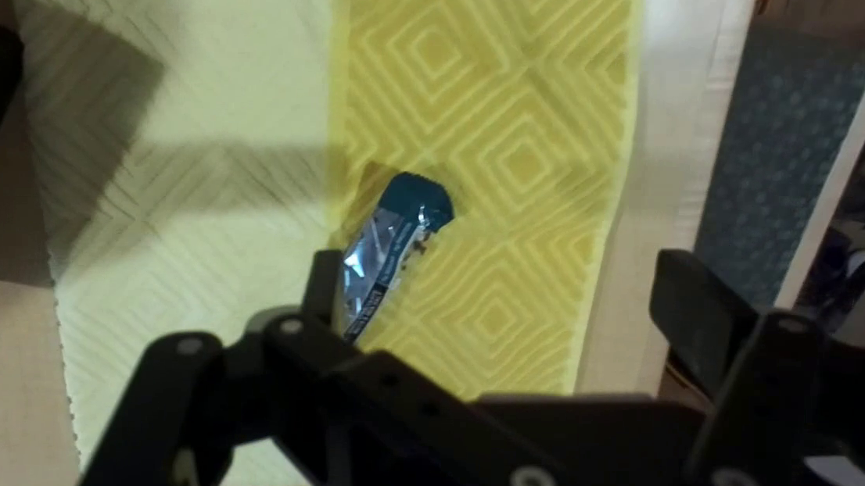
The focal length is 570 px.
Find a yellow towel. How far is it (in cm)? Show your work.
Location: (486, 49)
Edge pixels: (334, 158), (625, 167)
Span in pixels = sqrt((625 - 334)**2 + (167 - 158)**2) = 291 px
Physical span ~ 16.7 cm
Depth = focal length * physical span / span in pixels = 570 * 16.7 / 291 = 32.7 cm
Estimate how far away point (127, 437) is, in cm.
8.5
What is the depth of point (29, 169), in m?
0.319
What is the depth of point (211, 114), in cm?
31.2
